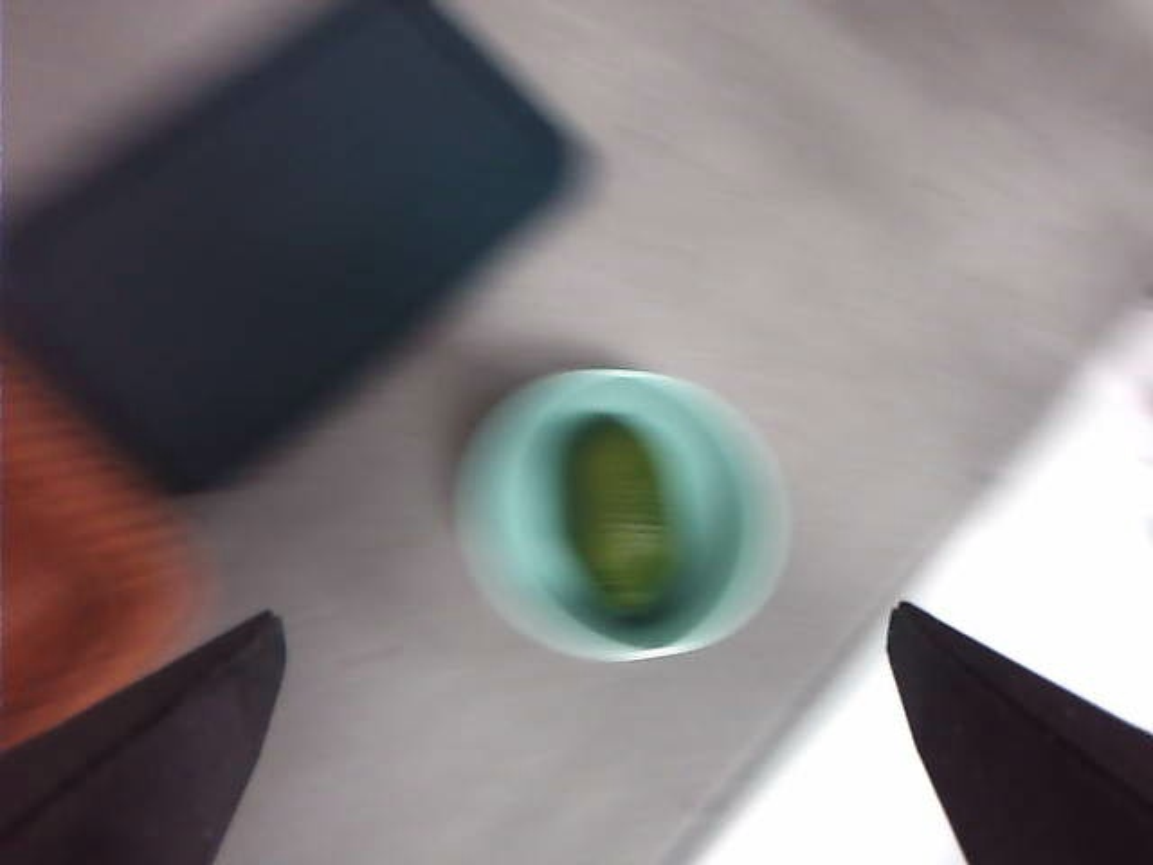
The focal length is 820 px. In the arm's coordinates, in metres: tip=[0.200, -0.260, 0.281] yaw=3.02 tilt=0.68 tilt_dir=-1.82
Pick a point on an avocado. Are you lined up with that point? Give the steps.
Avocado: at (617, 514)
Going straight down, the gripper lands at: (537, 676)
Offset right in the image: about 0.031 m
Offset up in the image: about 0.065 m
Image right, in the arm's axes = (cos(yaw), sin(yaw)) = (cos(3.02), sin(3.02)) = (-0.993, 0.121)
Image up, in the arm's axes = (-sin(yaw), cos(yaw)) = (-0.121, -0.993)
Move = offset right * image right + offset up * image up = 0.031 * (-0.993, 0.121) + 0.065 * (-0.121, -0.993) = (-0.039, -0.061) m
Goal = tip + move = (0.200, -0.260) + (-0.039, -0.061) = (0.161, -0.321) m
Distance to move = sqrt((-0.039)^2 + (-0.061)^2) = 0.072 m
Lined up (within 0.02 m)? 0.072 >= 0.02, so no
